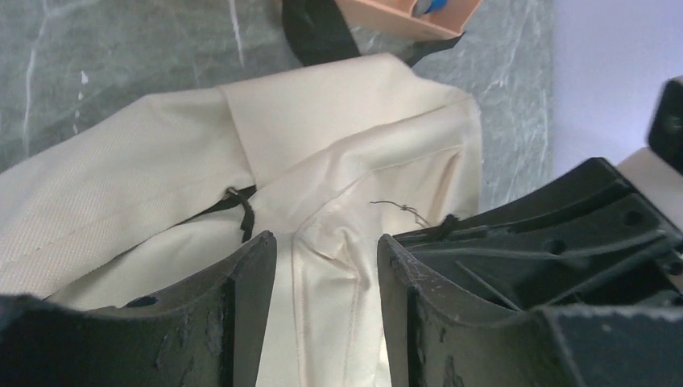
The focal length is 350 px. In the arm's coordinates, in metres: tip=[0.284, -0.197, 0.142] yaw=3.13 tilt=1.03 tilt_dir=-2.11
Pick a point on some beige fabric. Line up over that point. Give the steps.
Beige fabric: pixel (347, 135)
Going straight down, the gripper lands at: (259, 221)
Error right in the image ≈ 0.064 m
Error up in the image ≈ 0.054 m
Image right, in the arm's axes = (cos(yaw), sin(yaw)) = (cos(3.13), sin(3.13)) = (-1.000, 0.012)
Image up, in the arm's axes = (-sin(yaw), cos(yaw)) = (-0.012, -1.000)
Move = error right * image right + error up * image up = 0.064 * (-1.000, 0.012) + 0.054 * (-0.012, -1.000) = (-0.065, -0.053) m
Goal = tip + move = (0.284, -0.197) + (-0.065, -0.053) = (0.219, -0.250) m
Distance to move = sqrt((-0.065)^2 + (-0.053)^2) = 0.084 m
Lined up to begin with (within 0.02 m)? 0.084 >= 0.02, so no
